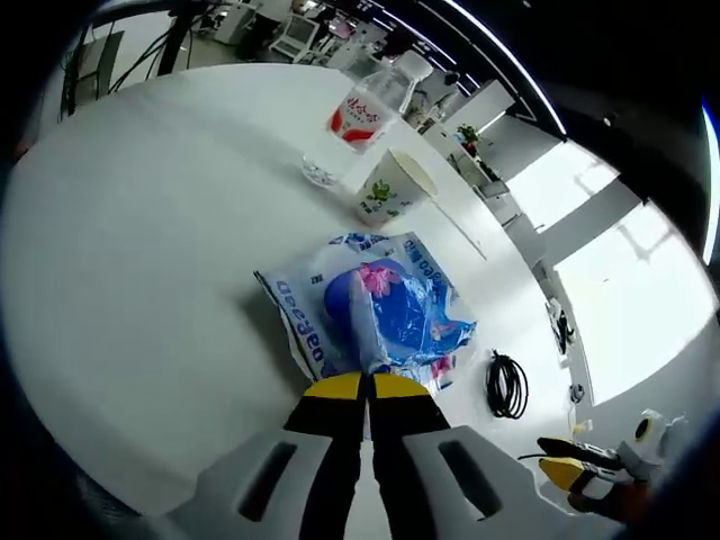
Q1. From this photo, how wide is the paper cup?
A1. 59 mm

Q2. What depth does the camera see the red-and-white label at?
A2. 185 mm

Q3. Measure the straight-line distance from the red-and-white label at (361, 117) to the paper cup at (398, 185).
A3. 77 mm

